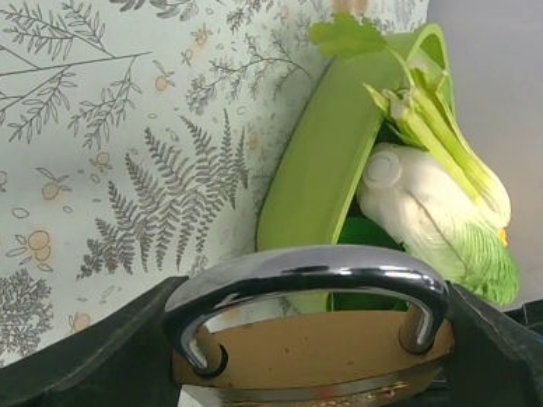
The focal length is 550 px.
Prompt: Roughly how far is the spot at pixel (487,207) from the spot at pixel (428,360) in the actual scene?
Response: They're about 462 millimetres apart.

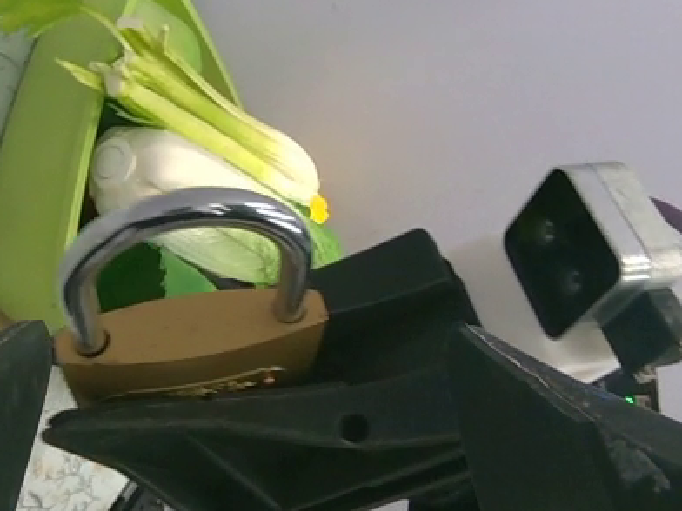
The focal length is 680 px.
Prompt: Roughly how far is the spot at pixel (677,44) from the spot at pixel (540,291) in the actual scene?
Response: They're about 541 millimetres apart.

